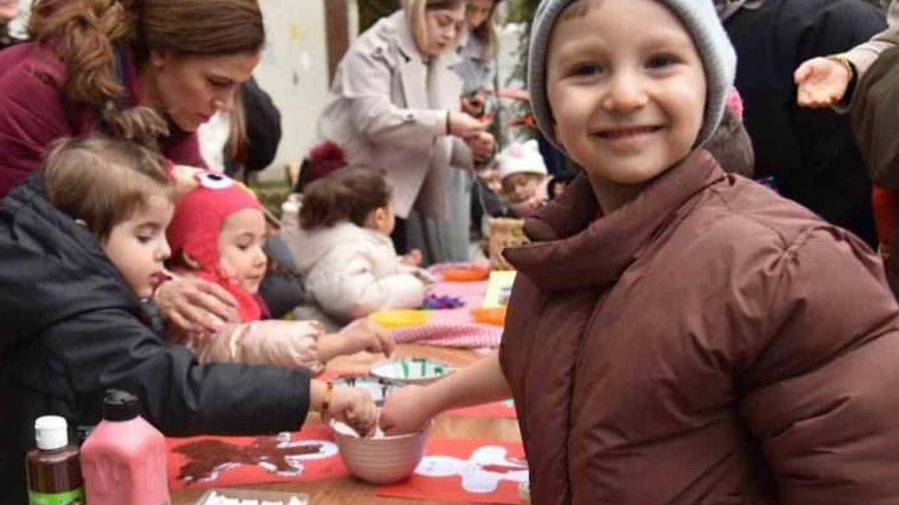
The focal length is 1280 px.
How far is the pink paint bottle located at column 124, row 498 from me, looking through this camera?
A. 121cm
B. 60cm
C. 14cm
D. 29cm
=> A. 121cm
